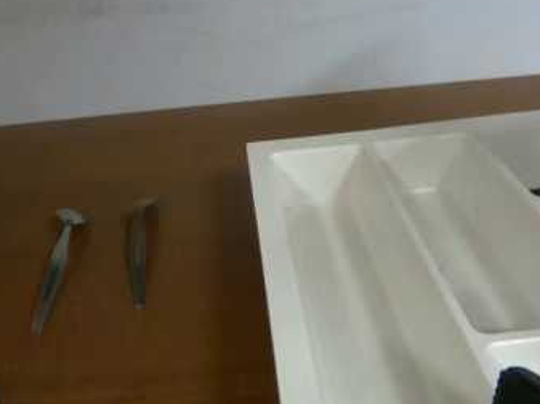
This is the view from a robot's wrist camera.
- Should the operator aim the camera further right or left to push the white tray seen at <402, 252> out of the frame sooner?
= left
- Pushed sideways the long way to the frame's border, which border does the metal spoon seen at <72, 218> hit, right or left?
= right
